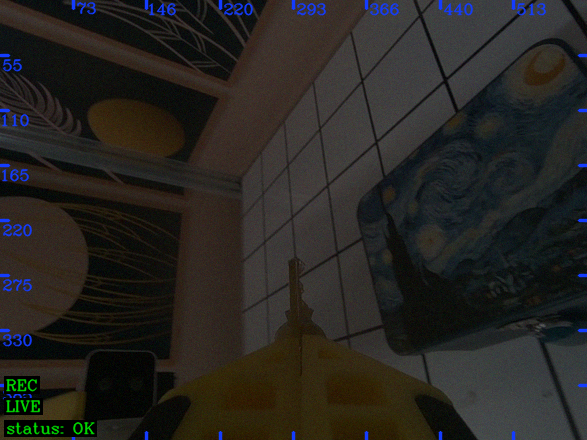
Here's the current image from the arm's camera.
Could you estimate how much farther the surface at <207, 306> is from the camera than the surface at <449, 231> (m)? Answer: 0.513 metres.
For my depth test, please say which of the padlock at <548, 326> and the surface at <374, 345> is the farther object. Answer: The surface at <374, 345>.
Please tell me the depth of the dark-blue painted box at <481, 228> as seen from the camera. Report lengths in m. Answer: 0.203 metres.
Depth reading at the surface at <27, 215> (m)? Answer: 0.647 metres.
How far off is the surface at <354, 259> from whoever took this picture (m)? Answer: 0.418 metres.
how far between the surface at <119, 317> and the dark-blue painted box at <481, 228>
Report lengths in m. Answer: 0.639 metres.
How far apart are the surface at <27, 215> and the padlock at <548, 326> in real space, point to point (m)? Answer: 0.770 metres.
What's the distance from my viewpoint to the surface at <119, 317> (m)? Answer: 0.653 metres.
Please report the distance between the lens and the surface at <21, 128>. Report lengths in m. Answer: 0.679 metres.
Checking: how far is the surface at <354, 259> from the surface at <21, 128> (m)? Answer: 0.678 metres.
